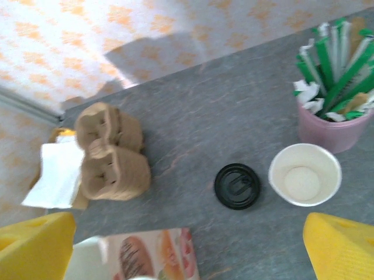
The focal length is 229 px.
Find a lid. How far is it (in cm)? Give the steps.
Location: (237, 185)
Edges: (220, 170), (253, 203)
Span in pixels = √((253 − 220)² + (203 − 170)²) = 47 px
Actual span ≈ 8.9 cm
Distance from the camera = focal length × actual span / span in pixels = 229 × 8.9 / 47 = 43.4 cm
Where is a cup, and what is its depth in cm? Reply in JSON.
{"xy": [305, 175], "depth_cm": 40.6}
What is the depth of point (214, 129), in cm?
55.9
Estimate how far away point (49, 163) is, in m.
0.709
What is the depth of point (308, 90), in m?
0.295
